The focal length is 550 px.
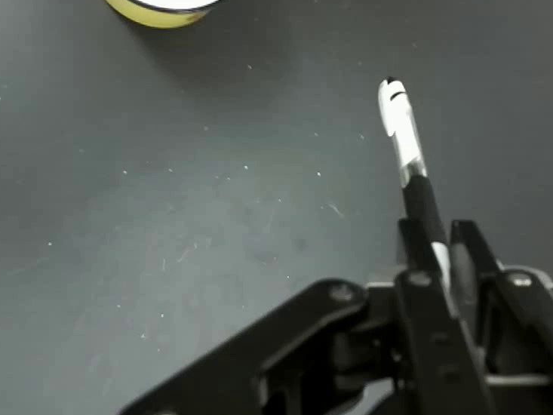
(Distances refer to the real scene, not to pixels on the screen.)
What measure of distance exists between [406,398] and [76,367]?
350 mm

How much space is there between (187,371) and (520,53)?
1.486 feet

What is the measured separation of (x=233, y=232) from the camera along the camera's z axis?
1.347ft

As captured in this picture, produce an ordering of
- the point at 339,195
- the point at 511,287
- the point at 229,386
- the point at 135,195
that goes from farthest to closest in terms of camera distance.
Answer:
the point at 339,195
the point at 135,195
the point at 511,287
the point at 229,386

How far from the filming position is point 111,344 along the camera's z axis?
39.9cm

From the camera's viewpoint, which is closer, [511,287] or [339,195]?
[511,287]

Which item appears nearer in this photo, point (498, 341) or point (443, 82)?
point (498, 341)

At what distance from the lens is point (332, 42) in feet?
1.346

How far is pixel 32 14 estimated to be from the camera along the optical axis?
35.9 centimetres

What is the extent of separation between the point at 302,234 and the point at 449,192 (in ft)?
0.439

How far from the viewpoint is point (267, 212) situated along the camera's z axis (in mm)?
415

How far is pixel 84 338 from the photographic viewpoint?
39.4 cm

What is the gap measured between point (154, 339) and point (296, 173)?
155mm

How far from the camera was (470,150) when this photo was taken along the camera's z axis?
1.492 feet

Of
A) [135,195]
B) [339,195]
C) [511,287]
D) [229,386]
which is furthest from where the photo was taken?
[339,195]

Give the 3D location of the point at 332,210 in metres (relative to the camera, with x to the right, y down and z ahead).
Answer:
(0.044, 0.002, 0.429)

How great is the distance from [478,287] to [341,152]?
29.8 cm

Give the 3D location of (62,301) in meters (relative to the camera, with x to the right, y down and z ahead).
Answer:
(-0.140, 0.062, 0.387)

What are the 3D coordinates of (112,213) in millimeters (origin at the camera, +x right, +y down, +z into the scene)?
(-109, 4, 387)

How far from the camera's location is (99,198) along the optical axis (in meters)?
0.384

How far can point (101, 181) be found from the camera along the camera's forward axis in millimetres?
382

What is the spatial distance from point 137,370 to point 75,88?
7.73 inches

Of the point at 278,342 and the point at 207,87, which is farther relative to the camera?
the point at 207,87
